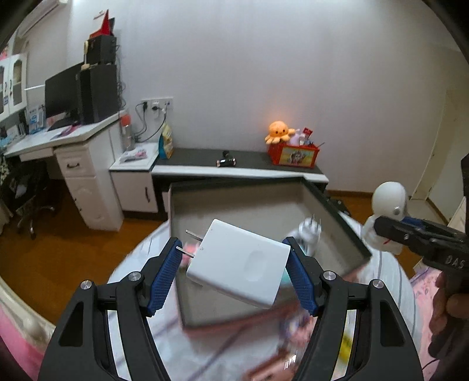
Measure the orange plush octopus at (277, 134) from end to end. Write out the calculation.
Physical size ≈ 15.2 cm
Endpoints: (268, 128), (287, 141)
Size in the image = √((287 - 268)² + (141 - 128)²) = 23 px
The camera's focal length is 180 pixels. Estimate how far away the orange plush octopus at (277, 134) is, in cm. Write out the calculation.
Distance = focal length × physical size / size in the image = 180 × 15.2 / 23 = 119.0 cm
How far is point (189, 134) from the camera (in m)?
1.279
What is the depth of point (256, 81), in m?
1.072
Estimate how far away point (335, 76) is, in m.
1.021
